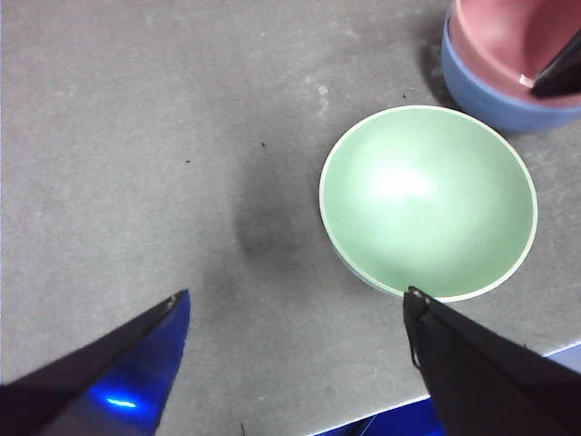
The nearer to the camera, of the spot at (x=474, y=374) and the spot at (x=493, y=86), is the spot at (x=474, y=374).
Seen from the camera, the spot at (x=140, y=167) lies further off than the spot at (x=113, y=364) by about 30.8 cm.
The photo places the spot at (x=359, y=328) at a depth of 33.1 cm.
